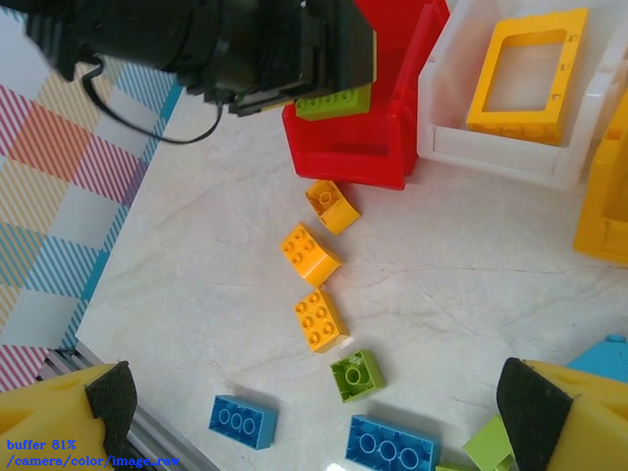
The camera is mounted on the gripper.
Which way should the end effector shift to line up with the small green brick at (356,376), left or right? right
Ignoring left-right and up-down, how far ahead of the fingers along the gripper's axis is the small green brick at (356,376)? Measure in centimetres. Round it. 17 centimeters
